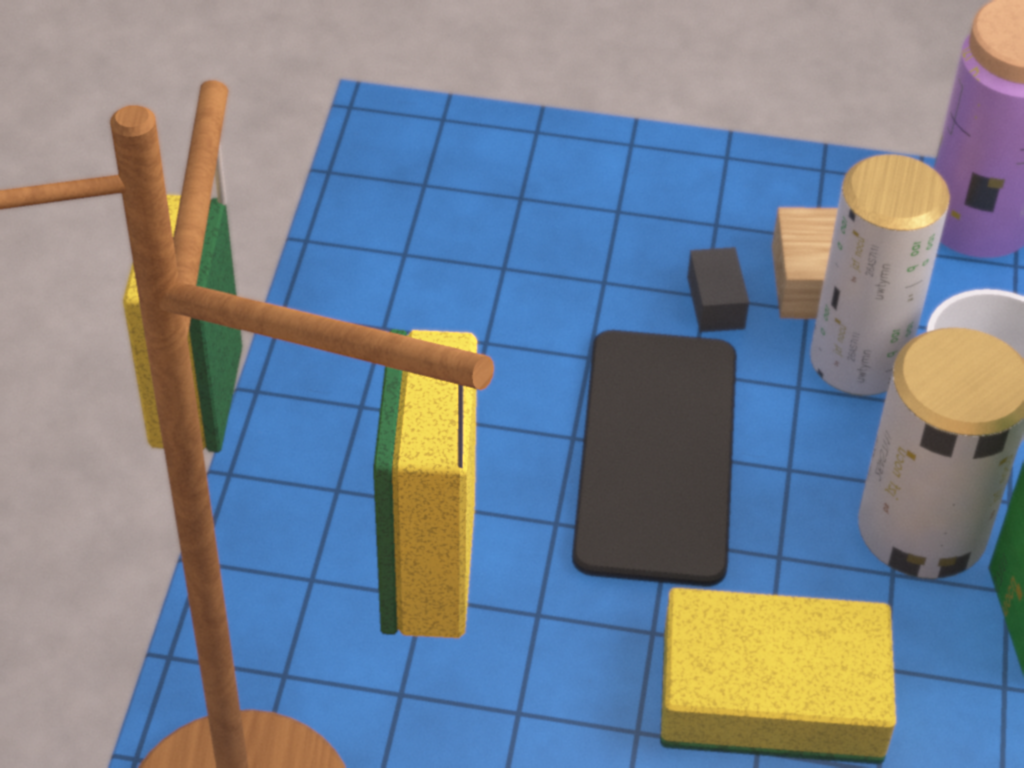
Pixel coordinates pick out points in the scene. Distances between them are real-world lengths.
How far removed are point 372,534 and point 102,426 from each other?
4.103 ft

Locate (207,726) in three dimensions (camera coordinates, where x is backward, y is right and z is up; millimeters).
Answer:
(-989, -141, -159)

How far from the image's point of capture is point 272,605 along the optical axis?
1.051 m

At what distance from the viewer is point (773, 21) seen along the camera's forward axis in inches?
107.41

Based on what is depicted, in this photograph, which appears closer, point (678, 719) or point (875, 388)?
point (678, 719)

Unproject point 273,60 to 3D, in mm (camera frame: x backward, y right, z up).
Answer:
(-2660, -297, 402)

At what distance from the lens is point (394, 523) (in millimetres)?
692

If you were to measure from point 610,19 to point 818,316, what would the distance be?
1.649 metres

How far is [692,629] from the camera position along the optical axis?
100.3 cm

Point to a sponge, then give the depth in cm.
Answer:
(424, 499), 67.8 cm

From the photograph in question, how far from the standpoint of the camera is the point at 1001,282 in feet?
3.945

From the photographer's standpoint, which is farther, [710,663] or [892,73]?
[892,73]

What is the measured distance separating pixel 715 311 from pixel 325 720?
0.319m

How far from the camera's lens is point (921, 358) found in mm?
1002

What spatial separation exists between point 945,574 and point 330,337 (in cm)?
50.0

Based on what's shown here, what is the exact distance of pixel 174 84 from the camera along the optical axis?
2627 mm

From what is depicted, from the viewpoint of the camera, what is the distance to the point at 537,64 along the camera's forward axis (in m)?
2.665

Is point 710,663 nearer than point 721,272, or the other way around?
point 710,663
